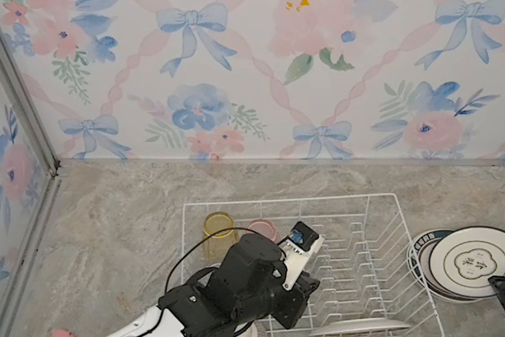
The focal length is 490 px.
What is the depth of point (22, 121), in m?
1.121
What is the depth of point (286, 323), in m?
0.702
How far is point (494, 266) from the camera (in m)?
0.943
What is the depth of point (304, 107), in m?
1.150
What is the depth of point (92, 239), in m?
1.084
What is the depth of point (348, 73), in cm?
107.3
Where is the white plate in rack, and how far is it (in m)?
(355, 324), 0.821 m
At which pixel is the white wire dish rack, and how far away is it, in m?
(376, 290), 0.980 m
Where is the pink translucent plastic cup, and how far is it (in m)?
(261, 226), 0.968 m
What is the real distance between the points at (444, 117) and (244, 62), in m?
0.498
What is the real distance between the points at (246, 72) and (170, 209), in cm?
35.6
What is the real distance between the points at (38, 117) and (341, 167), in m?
0.741
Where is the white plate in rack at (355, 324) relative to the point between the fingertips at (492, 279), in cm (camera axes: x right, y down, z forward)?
-28.4, 6.1, -10.7
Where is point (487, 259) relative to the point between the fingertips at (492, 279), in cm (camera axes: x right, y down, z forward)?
0.5, -3.6, 3.1
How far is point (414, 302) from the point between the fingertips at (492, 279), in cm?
16.8
